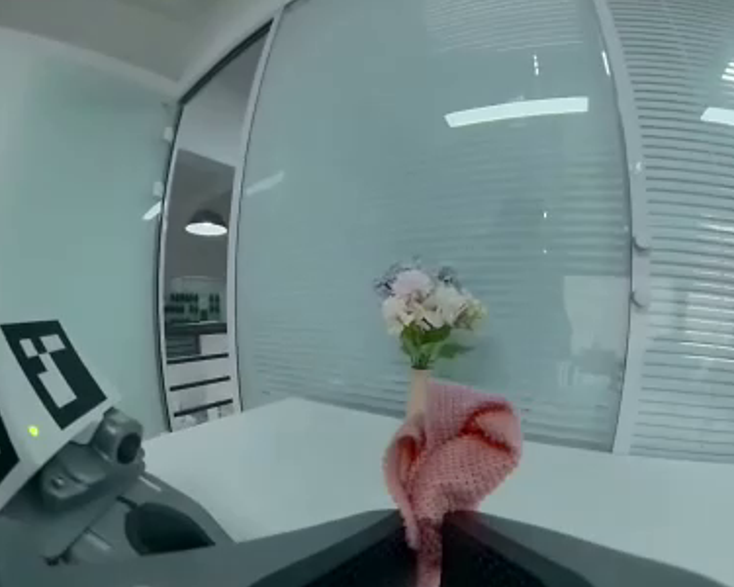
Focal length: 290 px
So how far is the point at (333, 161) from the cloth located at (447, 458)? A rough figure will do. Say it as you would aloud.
Eighty centimetres.
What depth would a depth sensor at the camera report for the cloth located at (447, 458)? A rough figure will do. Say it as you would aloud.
Nine centimetres.
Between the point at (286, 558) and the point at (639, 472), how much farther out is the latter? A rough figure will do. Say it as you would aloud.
Twenty-one centimetres.
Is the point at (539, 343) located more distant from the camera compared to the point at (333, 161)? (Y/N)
N.
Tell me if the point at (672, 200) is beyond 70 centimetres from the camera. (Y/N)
N.
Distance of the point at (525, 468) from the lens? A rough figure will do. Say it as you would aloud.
Thirty-four centimetres.
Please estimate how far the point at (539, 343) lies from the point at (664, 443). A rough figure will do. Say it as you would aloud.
Twenty-nine centimetres.
